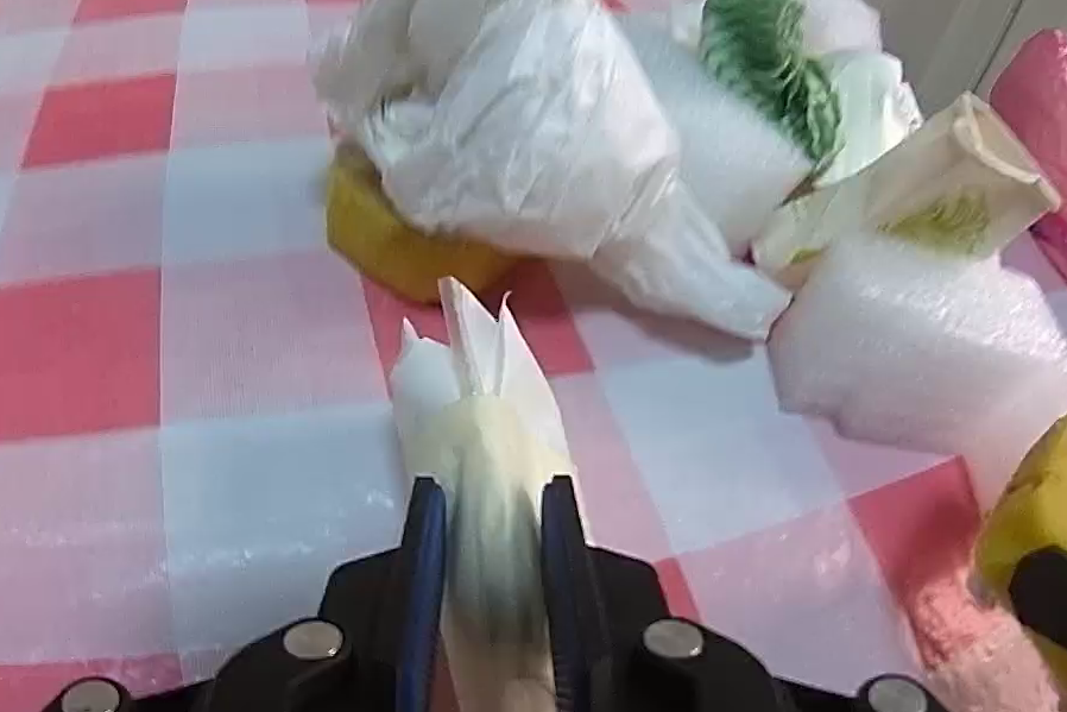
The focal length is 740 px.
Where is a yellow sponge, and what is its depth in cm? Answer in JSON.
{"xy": [389, 251], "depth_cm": 19.4}
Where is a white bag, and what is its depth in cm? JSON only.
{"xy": [500, 106], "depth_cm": 14.8}
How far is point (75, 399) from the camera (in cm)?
16.3
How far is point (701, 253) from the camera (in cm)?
19.1
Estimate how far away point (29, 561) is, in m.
0.135
